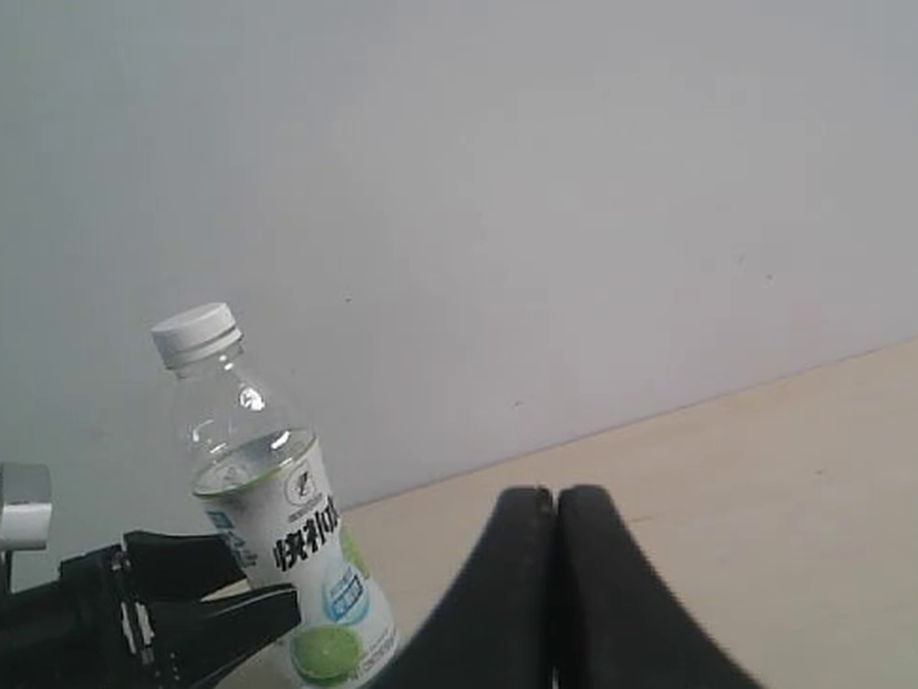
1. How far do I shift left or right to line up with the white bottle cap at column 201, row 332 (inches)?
Left: 6.4 in.
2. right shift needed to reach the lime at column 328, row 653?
No.
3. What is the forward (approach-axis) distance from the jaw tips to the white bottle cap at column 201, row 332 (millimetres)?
Around 314 mm.
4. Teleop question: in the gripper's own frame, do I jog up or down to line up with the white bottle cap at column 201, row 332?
Down.
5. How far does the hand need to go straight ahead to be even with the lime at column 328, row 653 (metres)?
Around 0.291 m.
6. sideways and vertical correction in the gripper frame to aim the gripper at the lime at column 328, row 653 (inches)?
Left: 4.4 in and down: 10.6 in.
